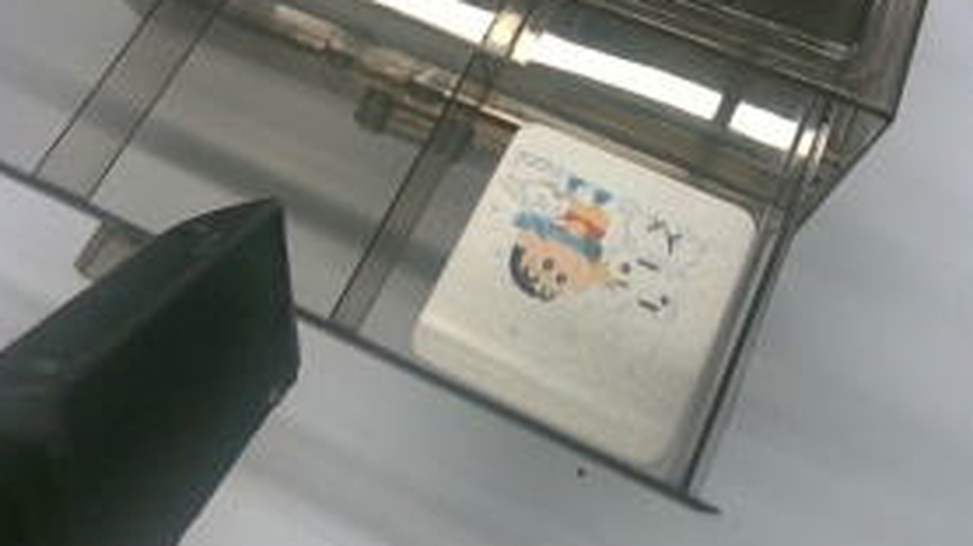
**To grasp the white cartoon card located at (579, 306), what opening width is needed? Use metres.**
0.057 m

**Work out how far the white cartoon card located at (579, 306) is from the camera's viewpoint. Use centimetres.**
15.5 cm

